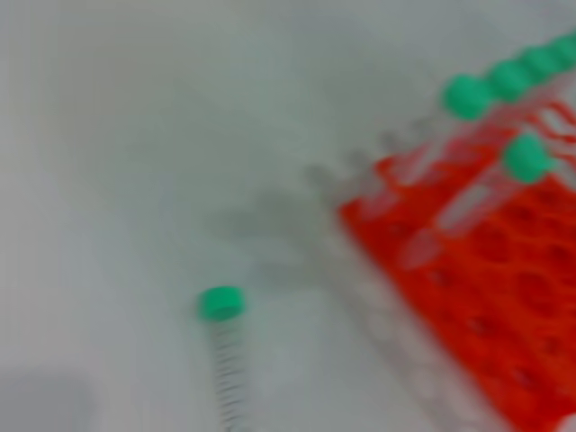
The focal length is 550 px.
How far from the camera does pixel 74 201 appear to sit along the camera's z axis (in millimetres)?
282

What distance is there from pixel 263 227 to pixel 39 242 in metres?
0.119

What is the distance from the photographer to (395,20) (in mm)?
504

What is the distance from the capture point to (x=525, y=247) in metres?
0.327

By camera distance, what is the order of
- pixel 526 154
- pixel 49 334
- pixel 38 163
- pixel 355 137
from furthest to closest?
pixel 355 137
pixel 38 163
pixel 49 334
pixel 526 154

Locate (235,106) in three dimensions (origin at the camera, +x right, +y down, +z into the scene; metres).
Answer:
(-0.031, -0.074, 0.364)

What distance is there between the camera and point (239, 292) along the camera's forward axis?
28.9 centimetres

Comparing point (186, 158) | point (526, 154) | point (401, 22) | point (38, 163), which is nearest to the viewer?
point (526, 154)

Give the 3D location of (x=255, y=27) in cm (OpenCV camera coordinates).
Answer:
(-2.0, -14.5, 41.8)

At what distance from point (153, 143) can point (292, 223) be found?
94 mm

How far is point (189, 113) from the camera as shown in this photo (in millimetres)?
344

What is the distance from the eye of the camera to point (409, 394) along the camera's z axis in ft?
0.978

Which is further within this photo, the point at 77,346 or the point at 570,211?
the point at 570,211

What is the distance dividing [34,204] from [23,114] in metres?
0.058

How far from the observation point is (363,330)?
308 mm

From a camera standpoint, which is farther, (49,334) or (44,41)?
(44,41)

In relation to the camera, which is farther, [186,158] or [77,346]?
[186,158]

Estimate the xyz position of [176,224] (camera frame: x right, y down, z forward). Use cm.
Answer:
(-5.7, 0.3, 29.8)

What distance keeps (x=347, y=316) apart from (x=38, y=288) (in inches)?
6.32

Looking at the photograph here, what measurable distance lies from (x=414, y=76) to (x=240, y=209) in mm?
231

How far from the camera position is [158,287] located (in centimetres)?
27.4

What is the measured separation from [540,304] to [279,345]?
0.488 ft

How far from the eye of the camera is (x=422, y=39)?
50.5 centimetres
